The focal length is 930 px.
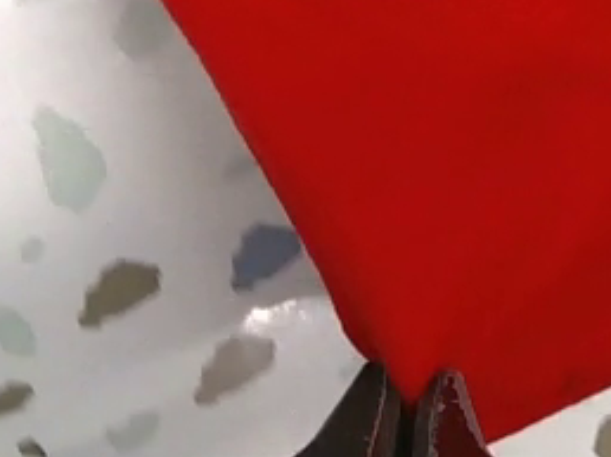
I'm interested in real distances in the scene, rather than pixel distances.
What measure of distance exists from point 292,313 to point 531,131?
7.0cm

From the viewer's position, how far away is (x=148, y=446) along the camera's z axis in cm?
21.3

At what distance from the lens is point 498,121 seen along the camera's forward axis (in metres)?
0.209

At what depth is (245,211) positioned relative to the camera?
21.3cm

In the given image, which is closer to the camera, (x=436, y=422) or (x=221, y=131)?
(x=436, y=422)

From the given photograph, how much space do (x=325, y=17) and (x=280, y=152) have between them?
31 mm

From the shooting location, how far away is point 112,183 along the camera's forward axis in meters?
0.205

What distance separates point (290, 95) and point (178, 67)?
0.98 inches

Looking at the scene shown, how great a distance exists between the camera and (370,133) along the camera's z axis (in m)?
0.204

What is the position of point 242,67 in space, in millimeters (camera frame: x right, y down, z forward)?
(-13, -34, 199)

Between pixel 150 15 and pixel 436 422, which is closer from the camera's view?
pixel 436 422

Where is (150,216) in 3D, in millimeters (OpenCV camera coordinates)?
(-33, -3, 208)

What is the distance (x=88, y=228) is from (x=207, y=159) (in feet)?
0.094

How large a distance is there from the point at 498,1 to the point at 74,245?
0.108m

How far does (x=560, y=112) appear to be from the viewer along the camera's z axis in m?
0.211

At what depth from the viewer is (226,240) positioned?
8.35 inches

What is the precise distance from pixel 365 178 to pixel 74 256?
0.208 ft

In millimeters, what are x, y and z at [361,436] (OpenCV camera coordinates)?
(7, 24, 108)

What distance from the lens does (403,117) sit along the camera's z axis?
0.674ft

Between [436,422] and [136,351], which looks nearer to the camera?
[436,422]

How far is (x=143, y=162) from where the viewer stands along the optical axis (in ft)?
0.676
